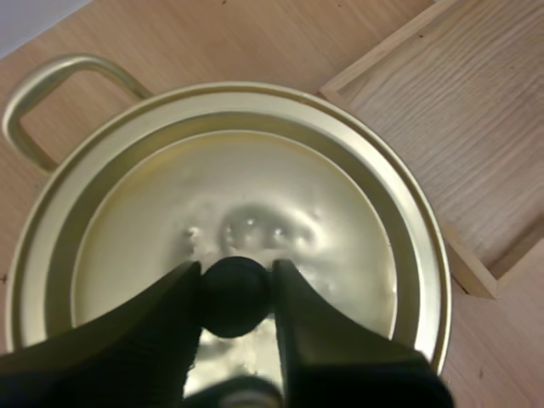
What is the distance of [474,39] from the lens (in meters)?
0.23

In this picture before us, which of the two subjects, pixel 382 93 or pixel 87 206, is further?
pixel 382 93

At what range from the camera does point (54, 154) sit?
0.665 feet

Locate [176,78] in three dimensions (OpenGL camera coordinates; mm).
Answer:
(-66, 81, -215)

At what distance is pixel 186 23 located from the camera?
22.0 cm

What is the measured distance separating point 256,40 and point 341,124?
0.395 feet

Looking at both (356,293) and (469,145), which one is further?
(469,145)

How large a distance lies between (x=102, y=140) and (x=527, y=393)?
0.916 ft

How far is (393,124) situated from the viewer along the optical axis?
214 millimetres

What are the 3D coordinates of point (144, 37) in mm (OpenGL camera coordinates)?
(-89, 109, -217)

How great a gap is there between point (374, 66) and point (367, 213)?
0.12 meters

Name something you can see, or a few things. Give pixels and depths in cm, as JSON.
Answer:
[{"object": "round black knob", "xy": [236, 297], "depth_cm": 11.8}]

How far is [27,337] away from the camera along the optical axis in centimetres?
12.1

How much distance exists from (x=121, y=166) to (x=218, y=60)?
11.8cm

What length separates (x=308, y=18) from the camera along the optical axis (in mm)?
229

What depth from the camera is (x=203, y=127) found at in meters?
0.14

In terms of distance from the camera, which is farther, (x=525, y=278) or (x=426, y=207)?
(x=525, y=278)

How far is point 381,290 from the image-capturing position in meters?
0.14
